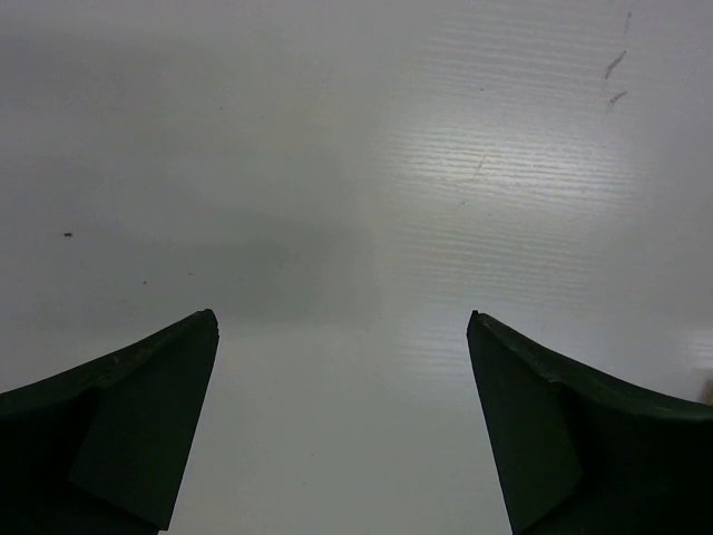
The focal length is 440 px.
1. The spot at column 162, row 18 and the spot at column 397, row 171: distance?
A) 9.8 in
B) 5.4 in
B
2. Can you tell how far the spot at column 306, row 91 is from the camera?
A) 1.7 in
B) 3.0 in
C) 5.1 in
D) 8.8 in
D
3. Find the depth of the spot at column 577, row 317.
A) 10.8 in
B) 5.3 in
A
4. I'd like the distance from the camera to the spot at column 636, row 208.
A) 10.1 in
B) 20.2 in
A
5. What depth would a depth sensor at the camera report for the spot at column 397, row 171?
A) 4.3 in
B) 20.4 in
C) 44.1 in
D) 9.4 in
D
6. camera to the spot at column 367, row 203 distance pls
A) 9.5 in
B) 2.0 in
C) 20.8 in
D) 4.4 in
A
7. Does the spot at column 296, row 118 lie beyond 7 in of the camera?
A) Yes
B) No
A
